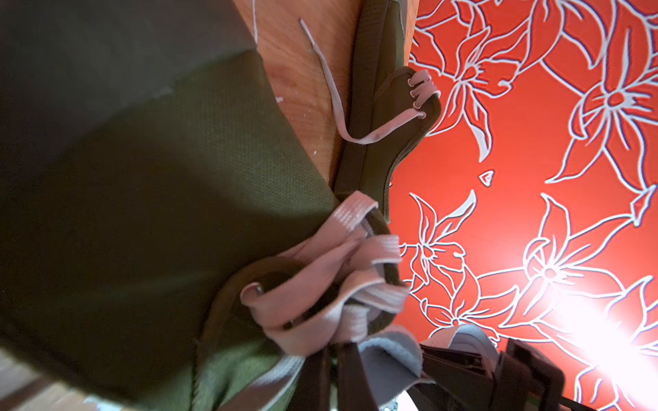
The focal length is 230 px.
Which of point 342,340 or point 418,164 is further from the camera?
point 418,164

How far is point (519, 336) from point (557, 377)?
2.246 ft

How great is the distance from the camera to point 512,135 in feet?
1.938

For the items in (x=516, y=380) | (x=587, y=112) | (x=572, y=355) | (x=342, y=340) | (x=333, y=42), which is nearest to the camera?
(x=342, y=340)

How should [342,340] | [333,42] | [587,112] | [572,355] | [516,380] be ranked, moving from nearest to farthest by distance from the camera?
[342,340] < [516,380] < [333,42] < [587,112] < [572,355]

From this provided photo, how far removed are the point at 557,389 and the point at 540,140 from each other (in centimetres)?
60.7

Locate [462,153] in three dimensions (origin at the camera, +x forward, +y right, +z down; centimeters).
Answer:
(64.2, 36.1, -11.9)

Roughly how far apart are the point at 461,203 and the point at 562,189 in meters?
0.221

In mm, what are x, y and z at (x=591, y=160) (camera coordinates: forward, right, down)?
(539, 606, -85)

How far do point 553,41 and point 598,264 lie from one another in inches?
20.26

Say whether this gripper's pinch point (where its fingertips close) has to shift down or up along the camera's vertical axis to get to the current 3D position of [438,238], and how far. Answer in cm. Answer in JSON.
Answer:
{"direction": "down", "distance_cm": 6.2}

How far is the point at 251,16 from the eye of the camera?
0.118 meters

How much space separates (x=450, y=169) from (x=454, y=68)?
253 mm

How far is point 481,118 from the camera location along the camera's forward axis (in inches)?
24.06

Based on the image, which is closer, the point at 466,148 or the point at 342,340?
the point at 342,340

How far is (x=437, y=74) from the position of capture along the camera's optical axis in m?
0.634

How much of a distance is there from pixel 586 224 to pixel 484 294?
11.58 inches

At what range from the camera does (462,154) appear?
2.111ft

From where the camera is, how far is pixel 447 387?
0.570 ft

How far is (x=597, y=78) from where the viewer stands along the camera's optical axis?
1.685 ft

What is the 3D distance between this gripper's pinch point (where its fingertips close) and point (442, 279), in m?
0.739

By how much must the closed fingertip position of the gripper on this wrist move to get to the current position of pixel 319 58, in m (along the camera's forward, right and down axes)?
(0.093, -0.011, -0.158)

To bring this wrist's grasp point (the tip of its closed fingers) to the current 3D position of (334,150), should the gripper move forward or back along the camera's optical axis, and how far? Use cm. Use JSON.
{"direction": "forward", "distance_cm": 15.9}

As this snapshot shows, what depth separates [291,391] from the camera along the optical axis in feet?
0.260

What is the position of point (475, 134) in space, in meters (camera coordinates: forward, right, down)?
(0.622, 0.384, -0.162)

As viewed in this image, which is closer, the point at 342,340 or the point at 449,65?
the point at 342,340

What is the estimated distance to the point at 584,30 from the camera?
50.9 centimetres
